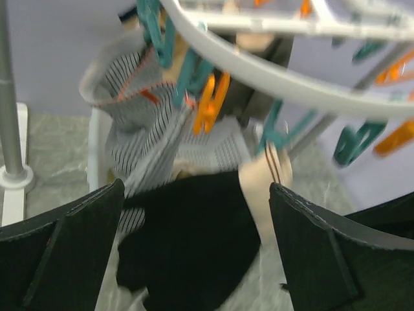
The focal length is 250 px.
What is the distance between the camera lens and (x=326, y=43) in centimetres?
65.4

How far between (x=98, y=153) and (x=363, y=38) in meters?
0.427

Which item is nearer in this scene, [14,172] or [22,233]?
[22,233]

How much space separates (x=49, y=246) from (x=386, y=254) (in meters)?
0.093

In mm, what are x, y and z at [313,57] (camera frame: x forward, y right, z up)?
(681, 289, 270)

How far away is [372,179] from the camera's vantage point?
828mm

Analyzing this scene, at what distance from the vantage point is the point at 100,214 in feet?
0.384

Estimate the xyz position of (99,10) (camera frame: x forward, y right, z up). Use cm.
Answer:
(45.1, -19.2, 26.3)

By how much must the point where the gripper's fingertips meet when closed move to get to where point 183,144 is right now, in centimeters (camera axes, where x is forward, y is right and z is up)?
(53.0, -5.7, 5.2)

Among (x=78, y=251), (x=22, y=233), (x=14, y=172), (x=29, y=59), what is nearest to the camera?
(x=22, y=233)

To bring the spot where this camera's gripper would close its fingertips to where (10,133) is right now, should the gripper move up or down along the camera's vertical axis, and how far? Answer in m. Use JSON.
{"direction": "up", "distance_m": 0.053}

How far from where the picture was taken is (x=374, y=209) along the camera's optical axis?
0.186m

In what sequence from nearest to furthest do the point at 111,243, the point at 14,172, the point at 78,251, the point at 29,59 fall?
1. the point at 78,251
2. the point at 111,243
3. the point at 14,172
4. the point at 29,59

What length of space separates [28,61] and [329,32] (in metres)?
0.535

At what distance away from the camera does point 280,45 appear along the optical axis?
478 mm

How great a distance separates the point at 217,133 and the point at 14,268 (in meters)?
0.630

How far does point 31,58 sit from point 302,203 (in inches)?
22.87

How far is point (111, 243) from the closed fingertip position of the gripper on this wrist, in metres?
0.054

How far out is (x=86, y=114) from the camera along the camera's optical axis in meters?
0.630

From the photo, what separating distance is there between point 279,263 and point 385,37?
49.7cm

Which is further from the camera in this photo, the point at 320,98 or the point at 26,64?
the point at 26,64

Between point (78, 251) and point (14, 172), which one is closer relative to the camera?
point (78, 251)

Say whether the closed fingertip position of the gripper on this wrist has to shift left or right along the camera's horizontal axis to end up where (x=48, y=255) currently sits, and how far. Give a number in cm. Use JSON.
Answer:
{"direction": "left", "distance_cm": 4.4}

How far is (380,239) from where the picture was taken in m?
0.069

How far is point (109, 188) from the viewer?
0.131 m

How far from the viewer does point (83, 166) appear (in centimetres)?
55.0

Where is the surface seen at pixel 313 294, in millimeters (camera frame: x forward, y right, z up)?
(88, 38, -48)
